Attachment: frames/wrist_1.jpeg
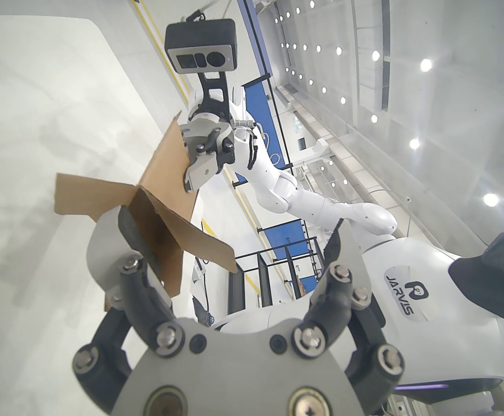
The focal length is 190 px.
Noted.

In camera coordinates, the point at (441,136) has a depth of 2.81m.
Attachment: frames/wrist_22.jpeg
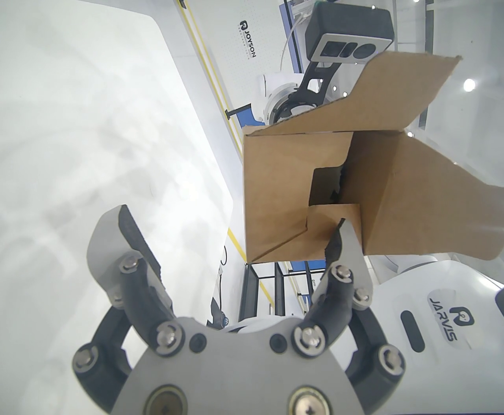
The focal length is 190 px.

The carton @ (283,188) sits 0.11m from the camera.
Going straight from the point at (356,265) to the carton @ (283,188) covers 0.05m.
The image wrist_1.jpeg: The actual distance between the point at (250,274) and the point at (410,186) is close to 3.79m.
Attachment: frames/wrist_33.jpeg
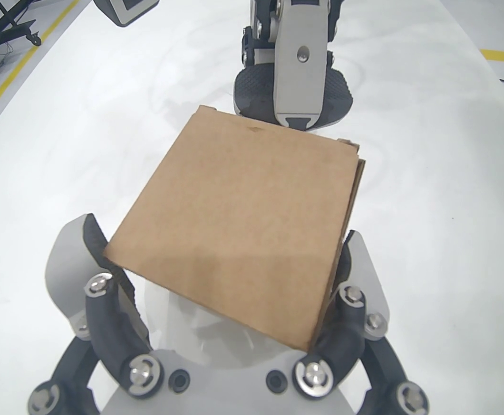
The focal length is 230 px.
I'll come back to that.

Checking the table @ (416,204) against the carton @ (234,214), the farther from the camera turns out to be the table.
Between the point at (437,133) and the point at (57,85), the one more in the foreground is the point at (437,133).
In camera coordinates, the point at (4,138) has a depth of 0.22m.
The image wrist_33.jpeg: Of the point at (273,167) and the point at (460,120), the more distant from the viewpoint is the point at (460,120).
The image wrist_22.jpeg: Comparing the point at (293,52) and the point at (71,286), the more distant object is the point at (293,52).
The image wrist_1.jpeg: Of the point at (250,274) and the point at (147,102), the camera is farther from the point at (250,274).
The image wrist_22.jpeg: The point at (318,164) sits 0.10m from the camera.
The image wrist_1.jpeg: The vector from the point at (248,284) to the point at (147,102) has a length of 2.52m.
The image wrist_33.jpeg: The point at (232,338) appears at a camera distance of 0.13m.
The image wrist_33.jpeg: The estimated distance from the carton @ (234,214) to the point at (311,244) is 0.03m.
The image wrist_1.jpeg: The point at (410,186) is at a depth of 3.72m.
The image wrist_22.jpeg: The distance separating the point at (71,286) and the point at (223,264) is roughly 1.73m.
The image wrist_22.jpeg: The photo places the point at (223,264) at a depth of 1.87m.
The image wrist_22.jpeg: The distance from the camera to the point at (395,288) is 0.37m.
